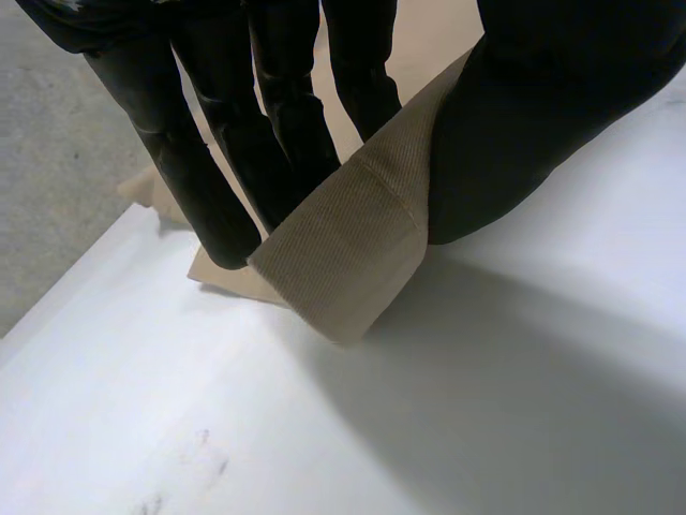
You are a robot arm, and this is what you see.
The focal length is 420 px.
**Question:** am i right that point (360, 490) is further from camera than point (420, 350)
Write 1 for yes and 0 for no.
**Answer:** 0

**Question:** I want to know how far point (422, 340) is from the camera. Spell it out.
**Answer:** One hundred fifty-eight millimetres

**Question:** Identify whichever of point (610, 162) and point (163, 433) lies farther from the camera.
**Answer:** Point (163, 433)

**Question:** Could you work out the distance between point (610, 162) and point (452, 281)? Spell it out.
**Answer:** Seventy-six millimetres

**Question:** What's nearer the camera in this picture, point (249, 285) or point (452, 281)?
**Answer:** Point (452, 281)

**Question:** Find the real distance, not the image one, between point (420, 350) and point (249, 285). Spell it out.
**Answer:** One hundred thirty-four millimetres

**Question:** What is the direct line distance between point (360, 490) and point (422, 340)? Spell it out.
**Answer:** Fifty-five millimetres

